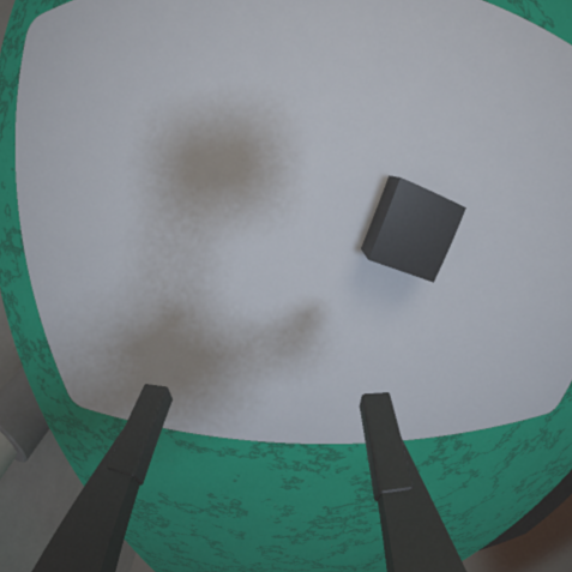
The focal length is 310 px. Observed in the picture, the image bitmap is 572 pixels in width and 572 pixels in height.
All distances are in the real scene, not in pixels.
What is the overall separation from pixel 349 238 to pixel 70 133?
0.539 feet

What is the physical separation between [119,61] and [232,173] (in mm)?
90

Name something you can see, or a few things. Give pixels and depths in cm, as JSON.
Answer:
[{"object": "block", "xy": [411, 229], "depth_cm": 12.3}]

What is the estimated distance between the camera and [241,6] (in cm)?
10.0

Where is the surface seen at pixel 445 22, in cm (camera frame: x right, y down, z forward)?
(7.8, -13.0, 9.6)

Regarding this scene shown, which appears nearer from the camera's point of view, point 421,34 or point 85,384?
point 421,34

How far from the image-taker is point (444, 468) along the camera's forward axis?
0.224 meters

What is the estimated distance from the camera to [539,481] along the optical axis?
0.263m

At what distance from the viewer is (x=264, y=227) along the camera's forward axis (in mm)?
144

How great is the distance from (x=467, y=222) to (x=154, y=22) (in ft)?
0.636

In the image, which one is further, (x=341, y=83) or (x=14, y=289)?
(x=14, y=289)

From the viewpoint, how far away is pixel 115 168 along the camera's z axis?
0.439 feet

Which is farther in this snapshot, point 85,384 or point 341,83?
point 85,384

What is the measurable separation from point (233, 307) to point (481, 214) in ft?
0.466

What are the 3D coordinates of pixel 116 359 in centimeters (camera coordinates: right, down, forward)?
(-11.4, 5.1, 18.2)

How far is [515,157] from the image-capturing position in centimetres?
12.1

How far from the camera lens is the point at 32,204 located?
142 millimetres

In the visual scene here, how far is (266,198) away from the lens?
5.45 inches
